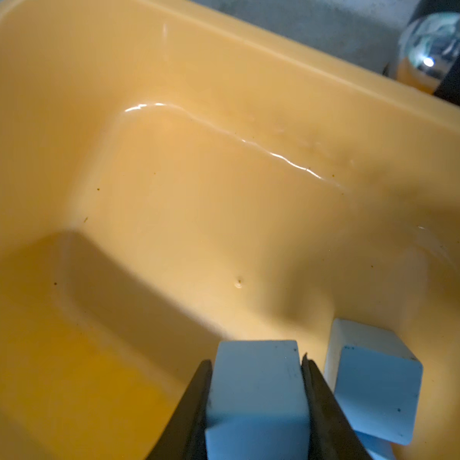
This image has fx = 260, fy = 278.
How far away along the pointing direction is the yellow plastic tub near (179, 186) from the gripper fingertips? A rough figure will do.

0.08 m.

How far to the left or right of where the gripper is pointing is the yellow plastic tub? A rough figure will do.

Left 0.04 m.

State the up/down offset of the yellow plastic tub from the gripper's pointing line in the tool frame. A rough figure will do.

Up 0.04 m.

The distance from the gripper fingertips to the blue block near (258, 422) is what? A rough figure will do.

0.03 m.

